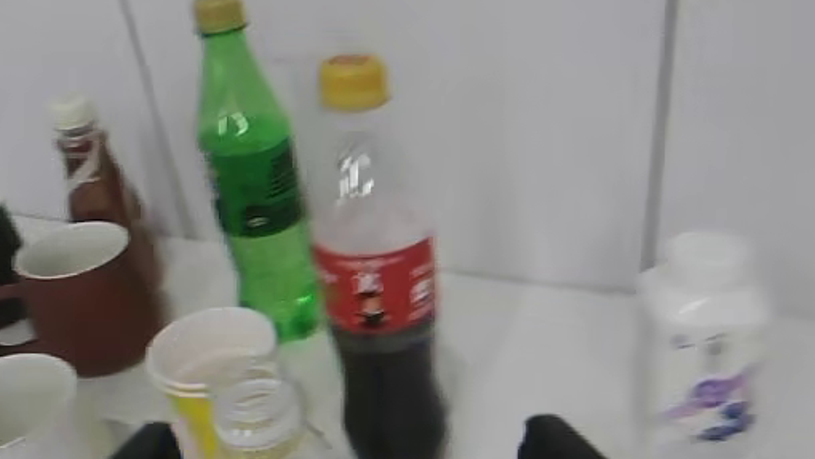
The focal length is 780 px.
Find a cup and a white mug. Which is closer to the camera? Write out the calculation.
Cup: pixel (93, 307), depth ≈ 57.6 cm
White mug: pixel (3, 415), depth ≈ 45.2 cm
Compare the depths: 45.2 < 57.6
Closer: white mug
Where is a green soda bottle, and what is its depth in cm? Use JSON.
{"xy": [246, 147], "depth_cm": 52.5}
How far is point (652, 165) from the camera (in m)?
0.557
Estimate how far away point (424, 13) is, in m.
0.553
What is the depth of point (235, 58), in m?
0.511
